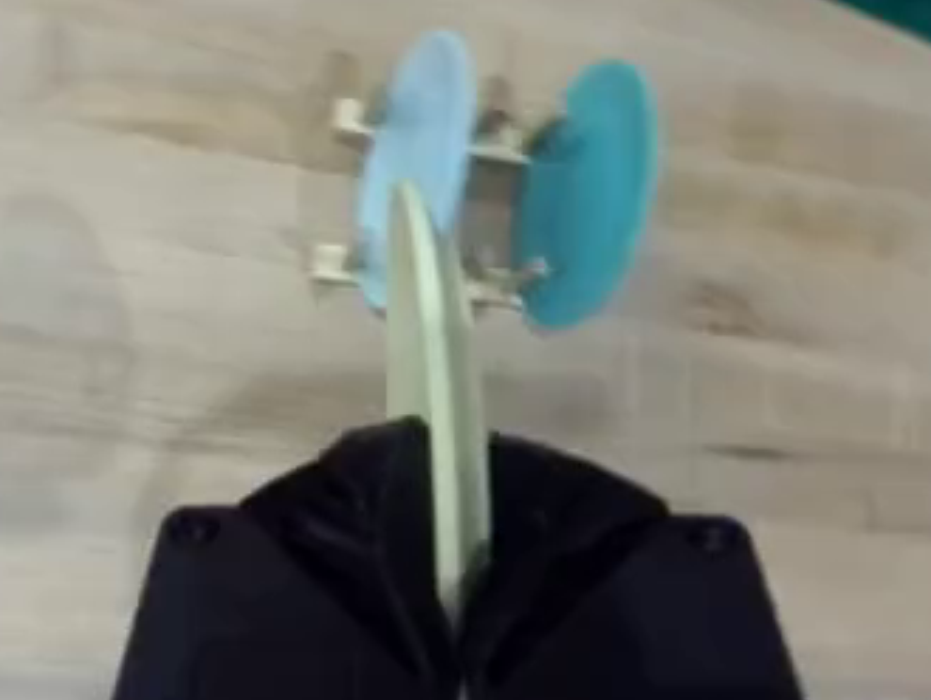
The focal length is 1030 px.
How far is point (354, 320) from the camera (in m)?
0.475
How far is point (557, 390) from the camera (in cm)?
49.6
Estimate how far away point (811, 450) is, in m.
0.525
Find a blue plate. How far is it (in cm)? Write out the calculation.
Position in the image: (591, 176)
Opposite edges: (551, 325), (621, 63)
Span in pixels = √((621 - 551)² + (325 - 63)²) = 271 px
True span ≈ 11.0 cm
Depth = focal length × true span / span in pixels = 1030 × 11.0 / 271 = 41.8 cm
